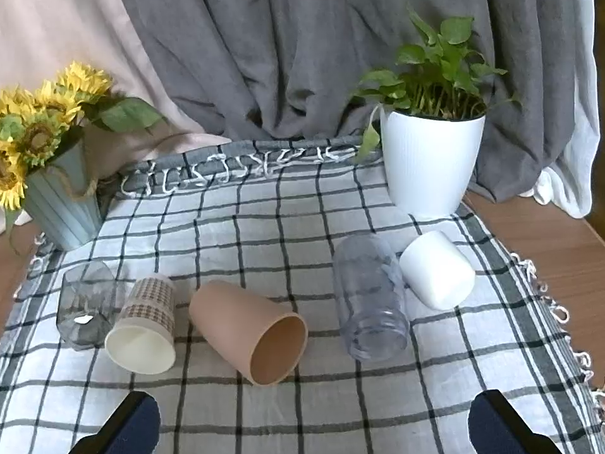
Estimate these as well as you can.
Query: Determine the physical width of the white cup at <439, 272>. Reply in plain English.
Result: To fit around the white cup at <439, 272>, the fingers should spread 6.6 cm.
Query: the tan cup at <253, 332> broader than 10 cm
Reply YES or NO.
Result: NO
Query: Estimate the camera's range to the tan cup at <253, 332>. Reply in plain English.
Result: The tan cup at <253, 332> sits 32.2 cm from the camera.
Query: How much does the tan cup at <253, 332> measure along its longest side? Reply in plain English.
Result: At full length, the tan cup at <253, 332> measures close to 12.2 cm.
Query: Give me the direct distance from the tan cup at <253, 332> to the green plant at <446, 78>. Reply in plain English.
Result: Measured point to point, the tan cup at <253, 332> and the green plant at <446, 78> are 34.2 cm apart.
